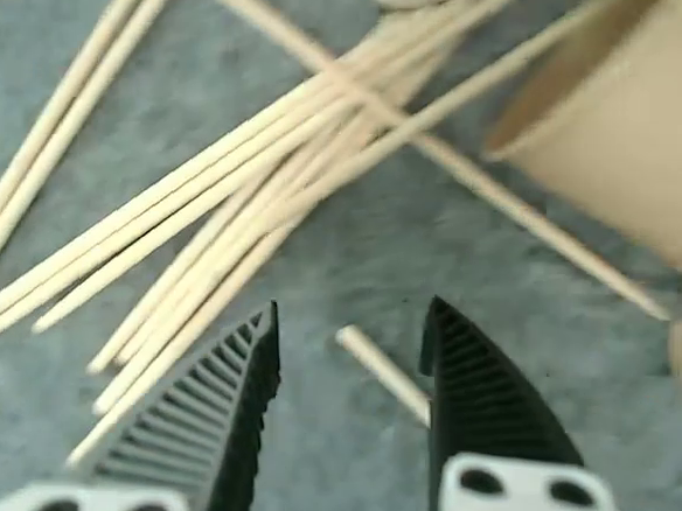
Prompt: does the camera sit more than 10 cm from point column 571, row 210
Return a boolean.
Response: true

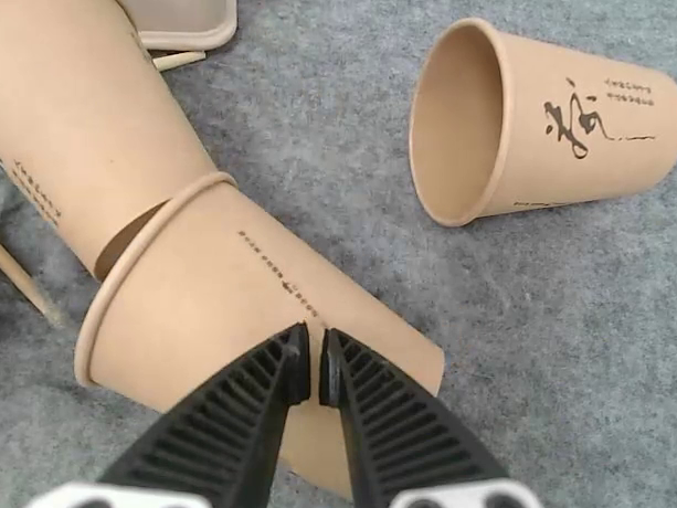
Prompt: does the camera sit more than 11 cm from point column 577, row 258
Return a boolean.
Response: true

